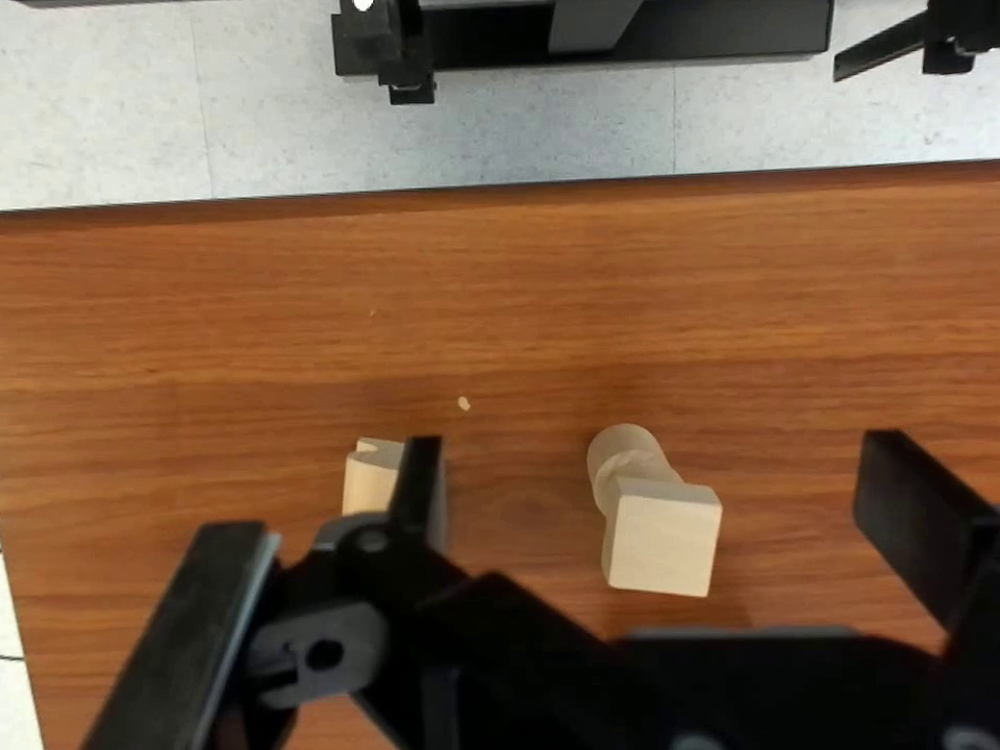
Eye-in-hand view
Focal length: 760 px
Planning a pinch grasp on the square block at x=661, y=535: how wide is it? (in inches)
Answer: 1.3
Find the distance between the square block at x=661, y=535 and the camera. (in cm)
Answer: 23.5
